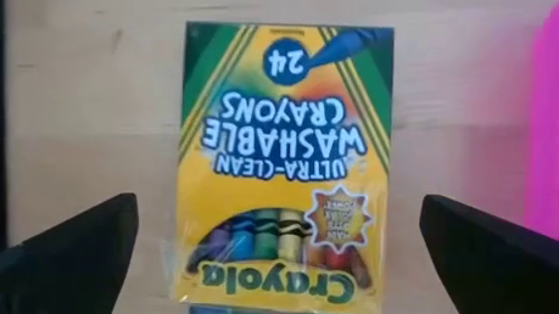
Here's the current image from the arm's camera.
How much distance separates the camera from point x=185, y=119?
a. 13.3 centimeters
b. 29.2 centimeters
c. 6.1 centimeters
a.
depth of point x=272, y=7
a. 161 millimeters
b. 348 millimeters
a.
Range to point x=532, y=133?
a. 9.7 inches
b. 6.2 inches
b.
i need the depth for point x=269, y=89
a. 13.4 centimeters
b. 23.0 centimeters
a.
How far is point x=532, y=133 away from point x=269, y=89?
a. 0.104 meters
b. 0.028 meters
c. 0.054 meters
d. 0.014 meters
a.
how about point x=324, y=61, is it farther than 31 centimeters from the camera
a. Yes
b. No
b.
